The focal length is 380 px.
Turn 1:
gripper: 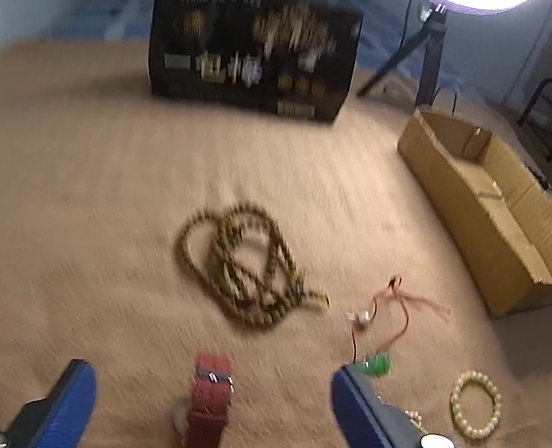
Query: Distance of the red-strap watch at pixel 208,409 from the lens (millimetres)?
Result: 163
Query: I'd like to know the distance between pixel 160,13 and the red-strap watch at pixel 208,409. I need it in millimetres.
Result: 388
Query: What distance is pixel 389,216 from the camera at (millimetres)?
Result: 370
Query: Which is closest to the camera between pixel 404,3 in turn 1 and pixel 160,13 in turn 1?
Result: pixel 160,13 in turn 1
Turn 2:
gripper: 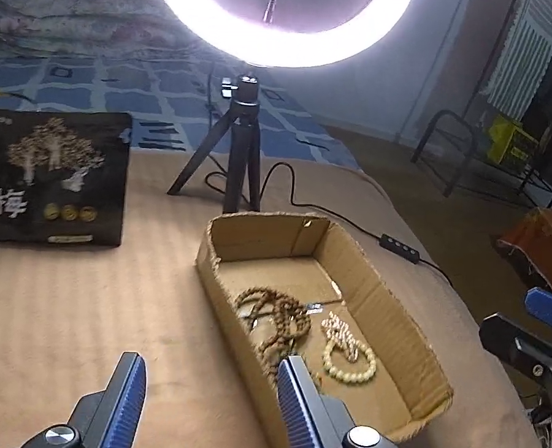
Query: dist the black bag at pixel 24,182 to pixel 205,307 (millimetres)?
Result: 221
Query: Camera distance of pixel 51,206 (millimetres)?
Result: 327
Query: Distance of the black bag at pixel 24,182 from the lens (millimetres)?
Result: 310
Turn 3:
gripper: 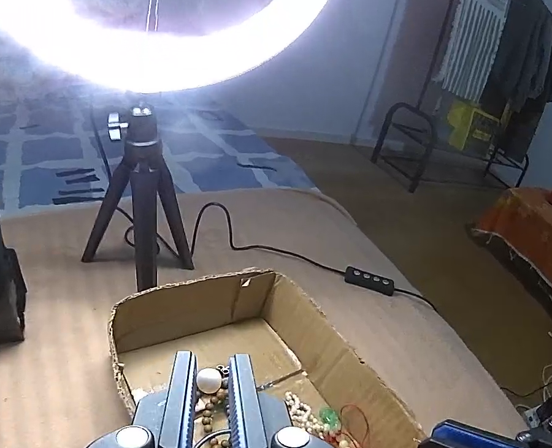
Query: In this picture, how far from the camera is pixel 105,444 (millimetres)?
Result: 63
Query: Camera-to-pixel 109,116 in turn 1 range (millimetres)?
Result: 375
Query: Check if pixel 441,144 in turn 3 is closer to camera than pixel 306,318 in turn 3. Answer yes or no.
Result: No.
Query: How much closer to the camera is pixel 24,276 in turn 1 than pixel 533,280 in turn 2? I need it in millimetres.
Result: 1220
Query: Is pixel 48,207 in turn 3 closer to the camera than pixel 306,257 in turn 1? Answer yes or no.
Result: No.
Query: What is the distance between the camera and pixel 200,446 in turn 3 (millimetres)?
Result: 237
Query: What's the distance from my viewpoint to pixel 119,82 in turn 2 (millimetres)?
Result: 800
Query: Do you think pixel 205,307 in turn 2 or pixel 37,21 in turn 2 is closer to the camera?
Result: pixel 205,307 in turn 2
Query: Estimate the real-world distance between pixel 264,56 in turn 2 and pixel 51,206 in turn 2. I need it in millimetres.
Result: 259
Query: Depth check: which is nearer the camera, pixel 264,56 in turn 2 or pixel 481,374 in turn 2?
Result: pixel 264,56 in turn 2
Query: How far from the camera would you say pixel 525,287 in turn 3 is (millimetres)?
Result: 1405
